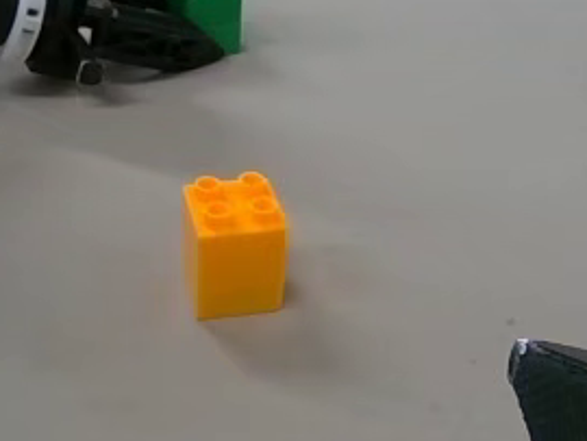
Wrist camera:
What is the distance between the camera and the spot at pixel (194, 207)? Round it.
29 centimetres
which of the spot at pixel (470, 198) and the spot at pixel (483, 292) does the camera see from farther away
the spot at pixel (470, 198)
Which of the spot at pixel (470, 211) and the spot at pixel (205, 9) is at the greater distance from the camera?
the spot at pixel (205, 9)
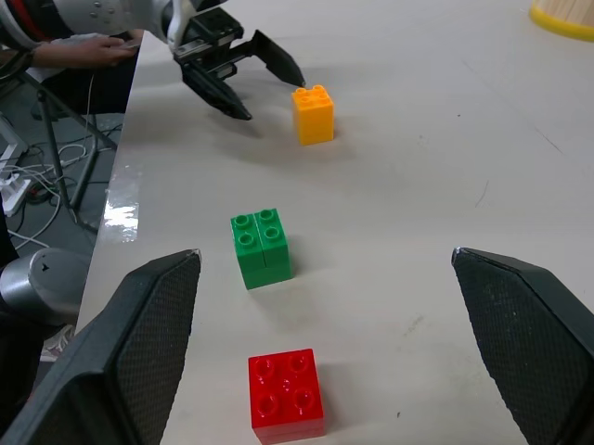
What is the distance between the camera and the spot at pixel (508, 400)? Round it.
8 centimetres
which of the spot at pixel (203, 80) and the spot at pixel (537, 320) does the camera see from farther away
the spot at pixel (203, 80)
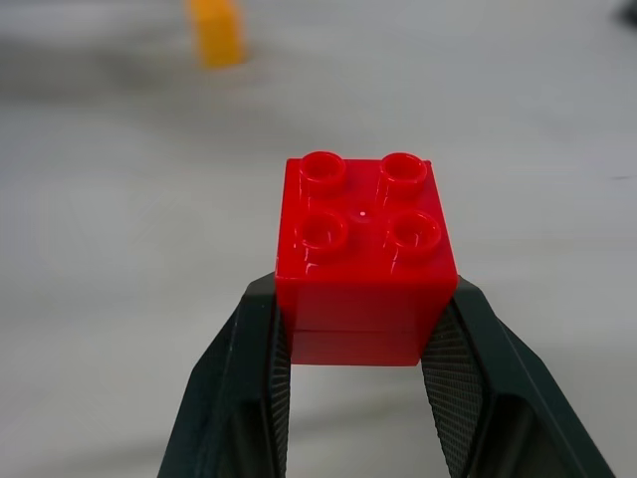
What is the distance between the camera and the spot at pixel (291, 184)? Round it.
8 centimetres
which of the spot at pixel (414, 358) and the spot at pixel (220, 378) does the camera see from farther away
the spot at pixel (414, 358)
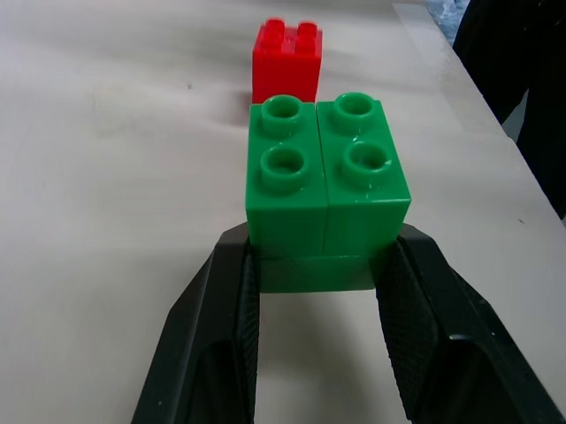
What is the distance between the camera and the spot at pixel (325, 182)? Round it.
7 centimetres
which of the spot at pixel (444, 83) and the spot at pixel (370, 241) does the camera see from farther away
the spot at pixel (444, 83)
